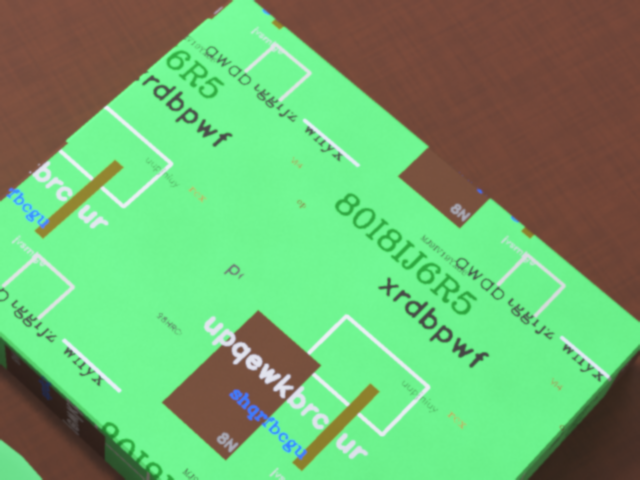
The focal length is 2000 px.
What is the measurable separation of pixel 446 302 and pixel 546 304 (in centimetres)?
2.7

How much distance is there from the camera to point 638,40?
609 mm

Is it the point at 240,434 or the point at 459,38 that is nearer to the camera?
the point at 240,434

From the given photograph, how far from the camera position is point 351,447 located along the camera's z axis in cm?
51.8

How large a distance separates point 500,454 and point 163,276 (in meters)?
0.10

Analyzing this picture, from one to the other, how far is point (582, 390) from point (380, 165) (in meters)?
0.08

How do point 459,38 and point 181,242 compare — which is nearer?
point 181,242

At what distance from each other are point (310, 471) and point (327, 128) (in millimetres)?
101

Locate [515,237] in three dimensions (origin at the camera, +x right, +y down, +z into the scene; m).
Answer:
(0.054, -0.001, 0.550)

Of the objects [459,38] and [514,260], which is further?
[459,38]

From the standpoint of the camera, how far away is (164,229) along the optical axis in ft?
1.77

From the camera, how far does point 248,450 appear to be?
514 millimetres

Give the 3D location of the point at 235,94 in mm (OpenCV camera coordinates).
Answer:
(-24, -41, 560)

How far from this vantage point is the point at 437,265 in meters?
0.54

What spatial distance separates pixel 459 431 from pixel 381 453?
0.02m

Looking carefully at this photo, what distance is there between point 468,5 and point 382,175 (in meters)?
0.08

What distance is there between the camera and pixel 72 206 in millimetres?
539

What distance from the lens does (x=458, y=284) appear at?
54.1 centimetres

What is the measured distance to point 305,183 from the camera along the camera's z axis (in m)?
0.55

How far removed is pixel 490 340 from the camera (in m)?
0.54

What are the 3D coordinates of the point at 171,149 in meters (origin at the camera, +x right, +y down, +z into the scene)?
(-0.041, -0.025, 0.550)
